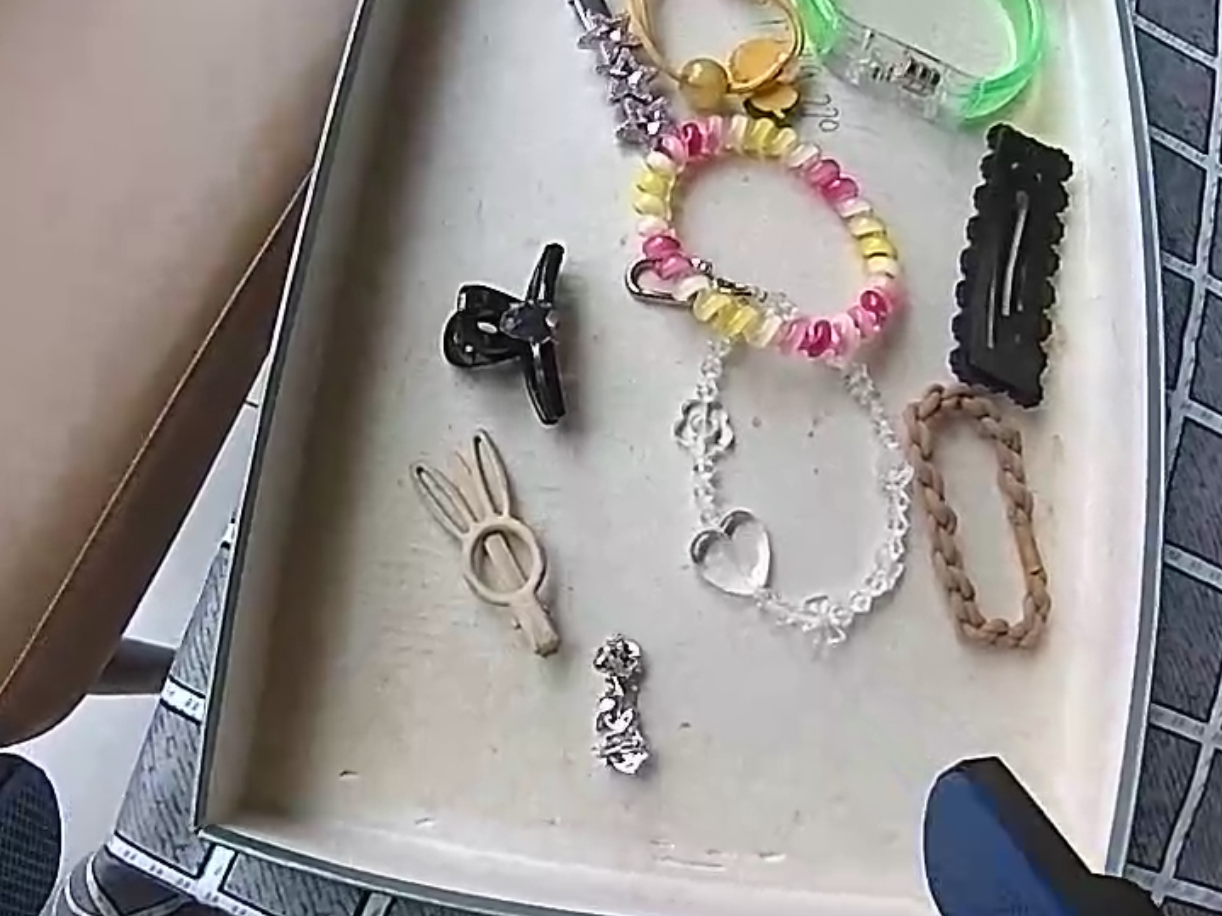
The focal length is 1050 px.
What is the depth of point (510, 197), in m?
0.270
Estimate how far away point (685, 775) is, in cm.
24.1
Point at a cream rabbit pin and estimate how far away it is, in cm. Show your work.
Location: (490, 539)
Endpoints: (452, 459), (550, 655)
Apparent span = √((550 − 452)² + (655 − 459)²) = 219 px
Real span ≈ 5.4 cm
Depth = focal length × real span / apparent span = 1050 × 5.4 / 219 = 25.9 cm
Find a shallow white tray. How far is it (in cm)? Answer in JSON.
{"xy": [311, 255], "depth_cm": 23.8}
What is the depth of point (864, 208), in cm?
25.9
